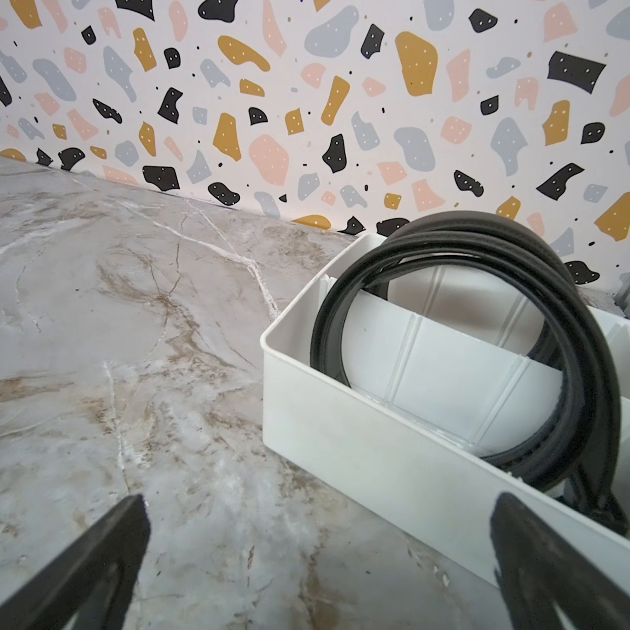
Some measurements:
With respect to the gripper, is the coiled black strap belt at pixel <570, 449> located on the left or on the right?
I'd say right.

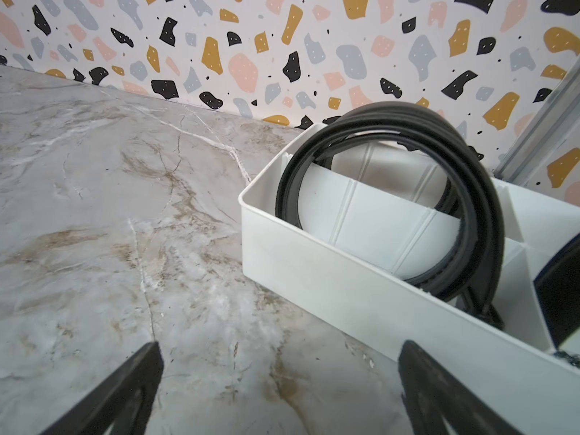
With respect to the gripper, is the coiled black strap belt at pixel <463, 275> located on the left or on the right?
I'd say right.

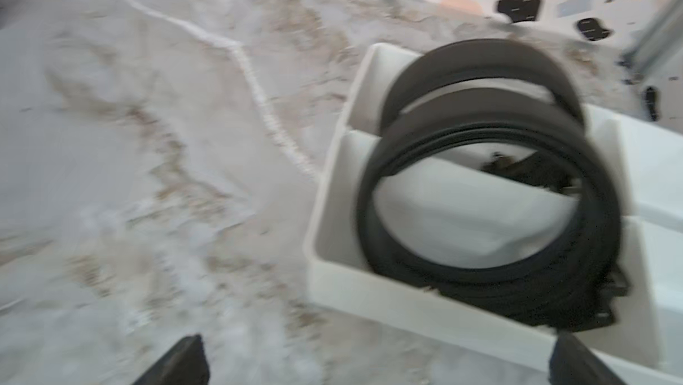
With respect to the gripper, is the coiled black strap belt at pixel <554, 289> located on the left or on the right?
I'd say right.

